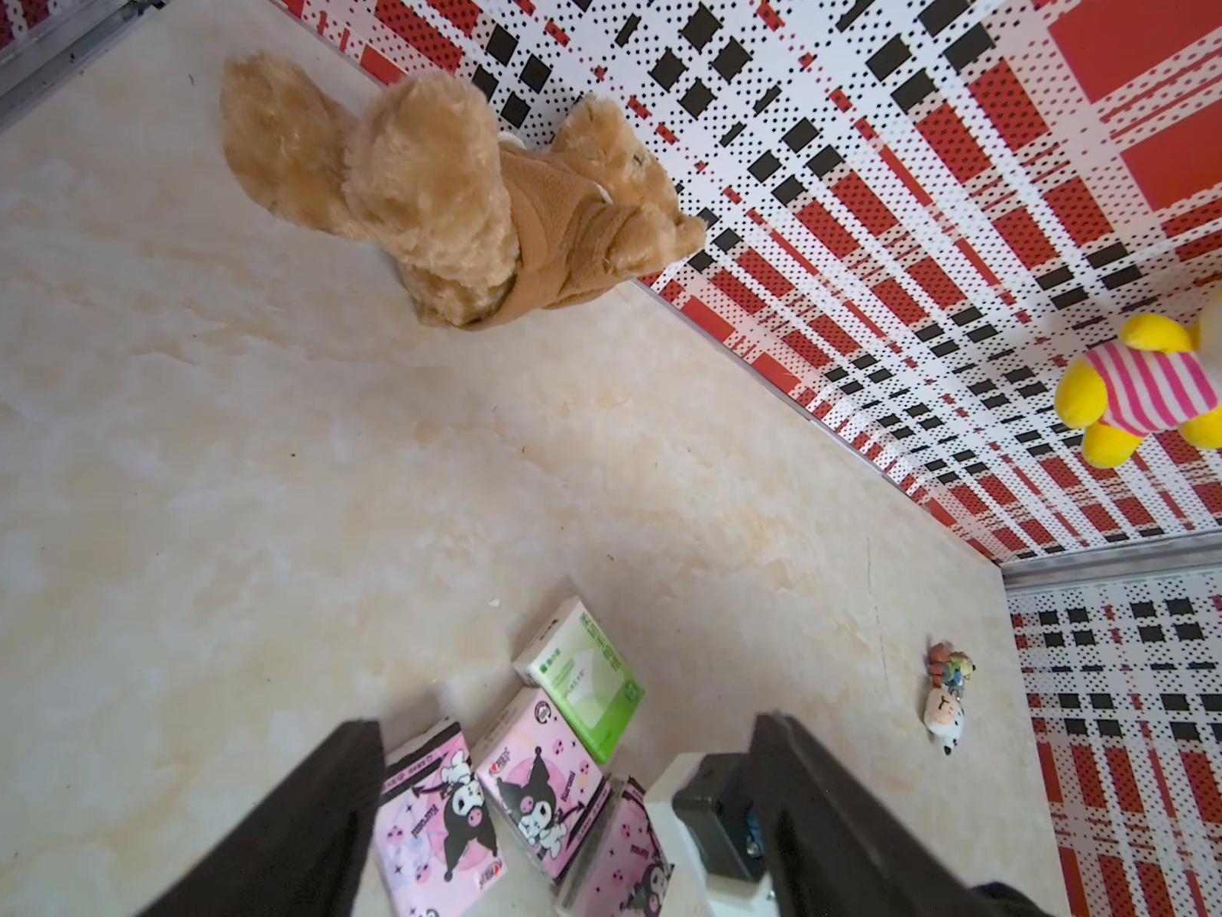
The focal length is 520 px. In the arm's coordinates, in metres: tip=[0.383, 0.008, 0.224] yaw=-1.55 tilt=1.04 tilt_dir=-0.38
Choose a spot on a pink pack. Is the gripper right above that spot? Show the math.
Pink pack: pixel (539, 772)
Going straight down, the gripper lands at: (328, 726)
Offset right in the picture ≈ 0.107 m
Offset up in the picture ≈ -0.021 m
Picture right, in the arm's axes = (cos(yaw), sin(yaw)) = (cos(-1.55), sin(-1.55)) = (0.021, -1.000)
Picture up, in the arm's axes = (-sin(yaw), cos(yaw)) = (1.000, 0.021)
Move = offset right × picture right + offset up × picture up = 0.107 × (0.021, -1.000) + (-0.021) × (1.000, 0.021) = (-0.019, -0.107) m
Goal = tip + move = (0.383, 0.008) + (-0.019, -0.107) = (0.364, -0.099) m
Distance to move = √((-0.019)² + (-0.107)²) = 0.109 m
Lined up (within 0.02 m)? 0.109 ≥ 0.02, so no
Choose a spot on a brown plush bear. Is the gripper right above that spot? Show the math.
Brown plush bear: pixel (509, 231)
Going straight down, the gripper lands at: (328, 726)
Offset right in the picture ≈ 0.029 m
Offset up in the picture ≈ 0.226 m
Picture right, in the arm's axes = (cos(yaw), sin(yaw)) = (cos(-1.55), sin(-1.55)) = (0.021, -1.000)
Picture up, in the arm's axes = (-sin(yaw), cos(yaw)) = (1.000, 0.021)
Move = offset right × picture right + offset up × picture up = 0.029 × (0.021, -1.000) + 0.226 × (1.000, 0.021) = (0.227, -0.024) m
Goal = tip + move = (0.383, 0.008) + (0.227, -0.024) = (0.610, -0.016) m
Distance to move = √(0.227² + (-0.024)²) = 0.228 m
Lined up (within 0.02 m)? 0.228 ≥ 0.02, so no
